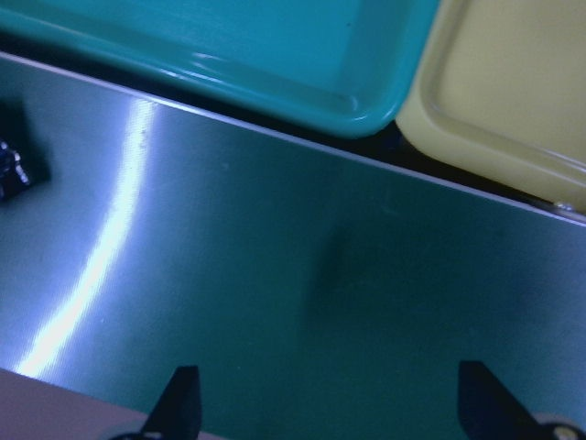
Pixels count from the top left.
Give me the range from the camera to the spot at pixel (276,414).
Approximately 199 mm.

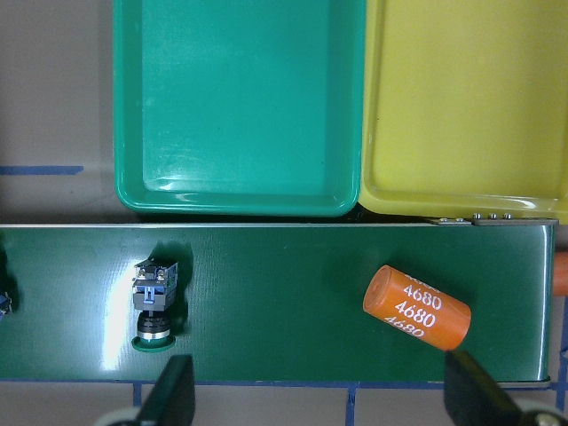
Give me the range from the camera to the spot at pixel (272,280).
Approximately 385 mm.

